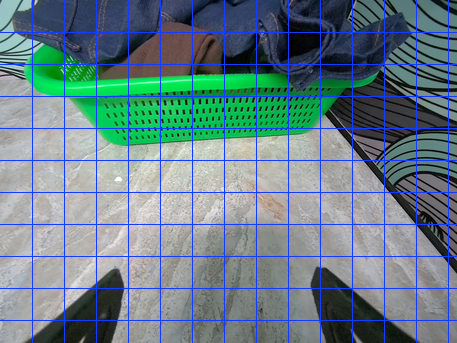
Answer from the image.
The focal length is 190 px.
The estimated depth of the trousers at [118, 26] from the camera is 21 centimetres.
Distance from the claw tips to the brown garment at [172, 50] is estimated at 19 centimetres.
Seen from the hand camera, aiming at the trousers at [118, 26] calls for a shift up.
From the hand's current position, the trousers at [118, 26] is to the left.
